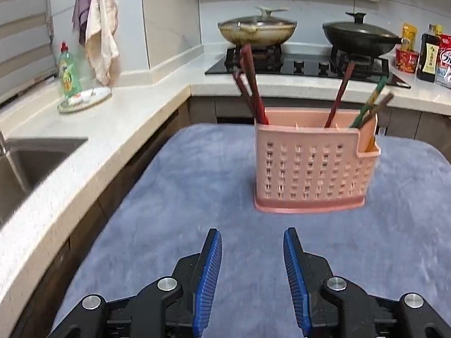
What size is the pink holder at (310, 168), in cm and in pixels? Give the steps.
Real size ≈ 16.0 cm
Edges: (317, 212), (318, 109)
Size in the image = √((318 − 317)² + (212 − 109)²) = 103 px
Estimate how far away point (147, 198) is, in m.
0.422
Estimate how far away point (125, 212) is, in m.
0.390
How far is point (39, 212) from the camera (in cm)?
30.1
